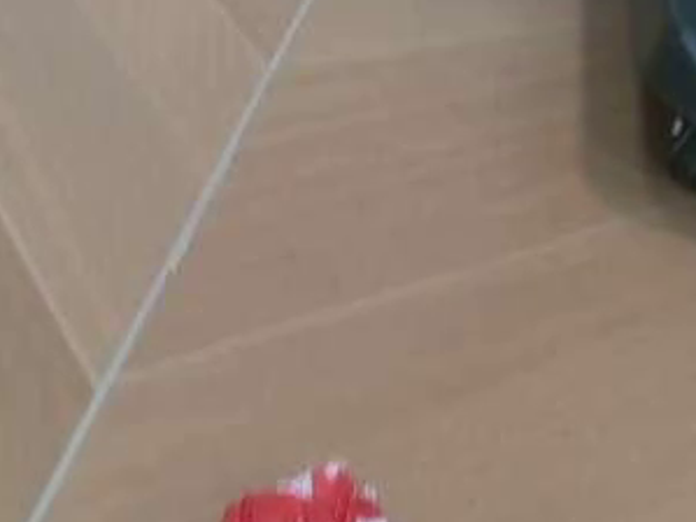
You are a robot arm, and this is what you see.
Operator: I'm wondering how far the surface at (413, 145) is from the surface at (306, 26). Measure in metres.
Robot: 0.095 meters
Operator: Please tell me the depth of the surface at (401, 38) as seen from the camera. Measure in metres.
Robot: 0.479 meters
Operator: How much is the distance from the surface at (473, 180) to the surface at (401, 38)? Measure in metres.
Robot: 0.109 meters
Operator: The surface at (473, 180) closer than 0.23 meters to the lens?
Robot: no
